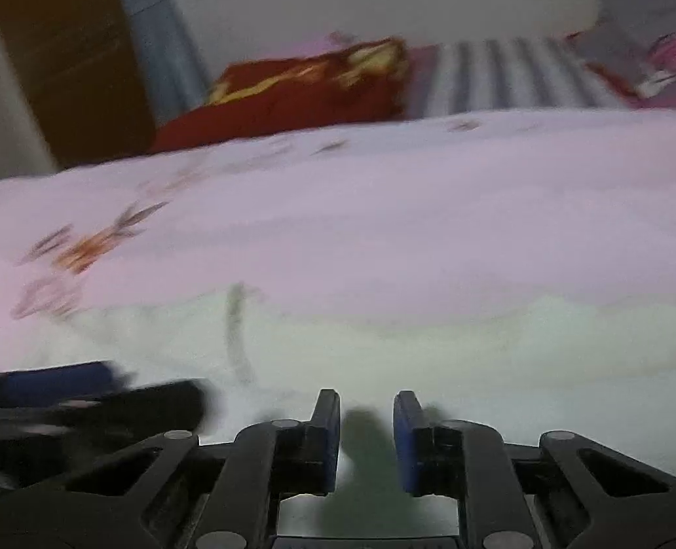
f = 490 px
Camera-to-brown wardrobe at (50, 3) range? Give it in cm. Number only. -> 166.1
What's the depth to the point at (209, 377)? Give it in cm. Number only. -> 21.4
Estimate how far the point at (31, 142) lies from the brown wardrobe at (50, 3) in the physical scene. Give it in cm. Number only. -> 79.3
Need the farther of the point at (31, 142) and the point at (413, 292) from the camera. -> point at (31, 142)
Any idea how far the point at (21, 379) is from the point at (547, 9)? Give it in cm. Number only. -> 175.5
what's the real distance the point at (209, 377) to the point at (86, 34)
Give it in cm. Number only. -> 216.5
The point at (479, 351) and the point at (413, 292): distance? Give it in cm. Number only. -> 5.0
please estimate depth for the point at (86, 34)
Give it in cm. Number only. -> 175.0
